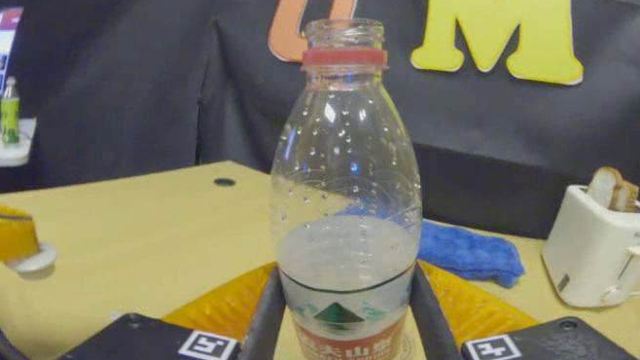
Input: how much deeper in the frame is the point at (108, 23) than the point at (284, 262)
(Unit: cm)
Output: 65.2 centimeters
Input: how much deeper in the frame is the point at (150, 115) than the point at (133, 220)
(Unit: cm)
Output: 45.6 centimeters
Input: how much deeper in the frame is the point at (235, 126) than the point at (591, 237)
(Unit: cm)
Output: 73.4 centimeters
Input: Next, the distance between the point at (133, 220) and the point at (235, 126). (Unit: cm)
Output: 57.8 centimeters
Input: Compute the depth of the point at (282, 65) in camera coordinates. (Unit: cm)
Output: 85.7 centimeters
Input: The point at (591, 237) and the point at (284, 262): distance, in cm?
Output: 40.9 centimeters
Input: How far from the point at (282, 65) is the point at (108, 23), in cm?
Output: 68.3 centimeters
